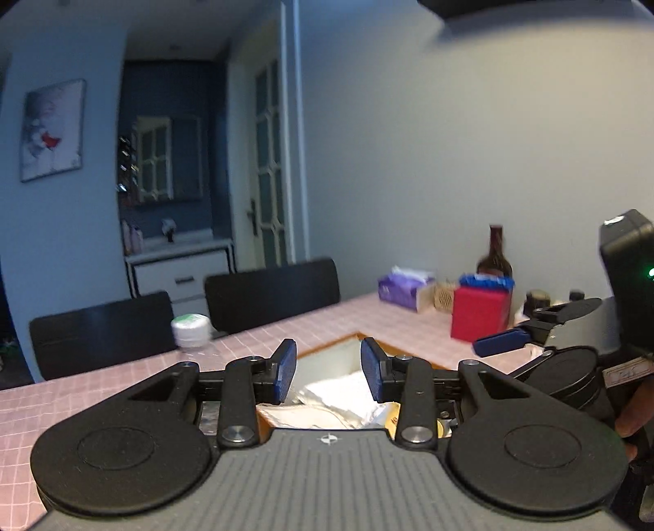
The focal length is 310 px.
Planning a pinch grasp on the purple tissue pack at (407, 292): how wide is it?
approx. 8.7 centimeters
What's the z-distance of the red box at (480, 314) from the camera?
approx. 58.8 centimeters
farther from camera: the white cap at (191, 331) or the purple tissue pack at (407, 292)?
the purple tissue pack
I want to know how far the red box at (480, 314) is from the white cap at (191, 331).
approx. 56.1 centimeters
